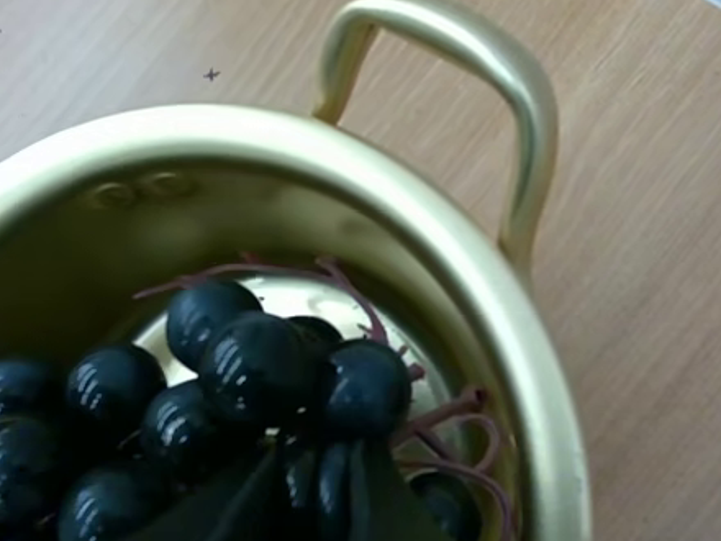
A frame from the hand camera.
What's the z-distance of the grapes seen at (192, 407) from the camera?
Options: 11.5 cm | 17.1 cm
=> 11.5 cm
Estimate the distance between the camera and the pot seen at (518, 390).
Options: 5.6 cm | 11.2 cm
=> 11.2 cm
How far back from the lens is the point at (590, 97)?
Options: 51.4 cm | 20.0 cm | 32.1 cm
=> 20.0 cm
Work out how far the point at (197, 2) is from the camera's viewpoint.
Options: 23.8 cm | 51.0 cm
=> 23.8 cm
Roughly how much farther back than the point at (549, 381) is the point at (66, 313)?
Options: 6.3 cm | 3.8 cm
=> 6.3 cm
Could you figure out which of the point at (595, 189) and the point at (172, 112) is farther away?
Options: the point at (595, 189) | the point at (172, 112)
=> the point at (595, 189)
